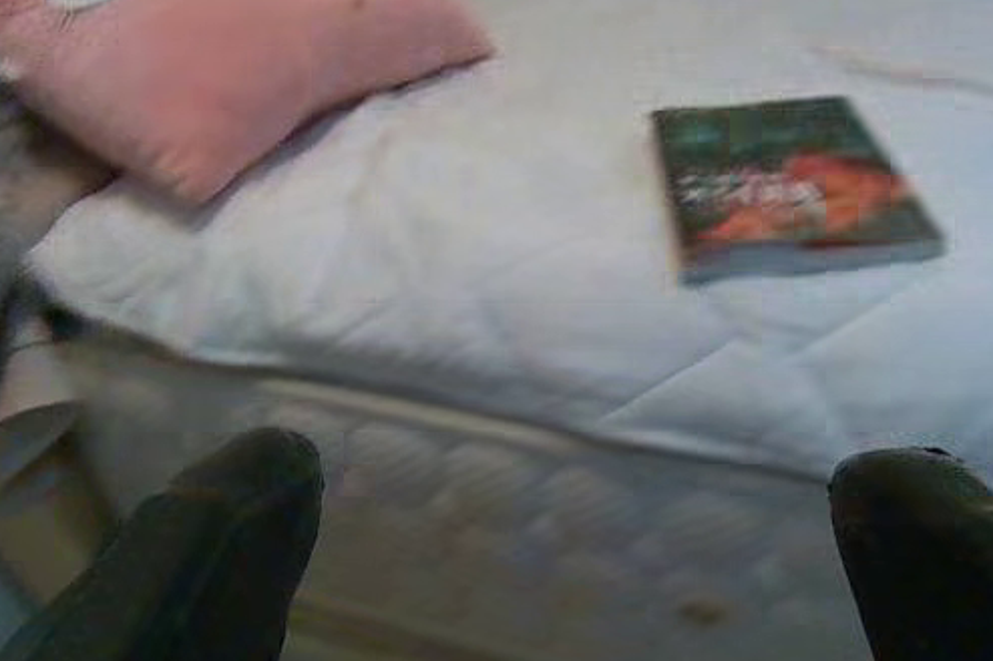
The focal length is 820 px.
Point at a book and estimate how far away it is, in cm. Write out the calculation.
Location: (792, 181)
Edges: (666, 198), (902, 175)
Span in the image = √((902 - 666)² + (198 - 175)²) = 237 px
Physical span ≈ 14.6 cm
Distance = focal length × physical span / span in the image = 820 × 14.6 / 237 = 50.5 cm
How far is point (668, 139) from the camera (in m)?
0.57
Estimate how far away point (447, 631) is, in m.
0.64
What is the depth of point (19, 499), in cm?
70.4
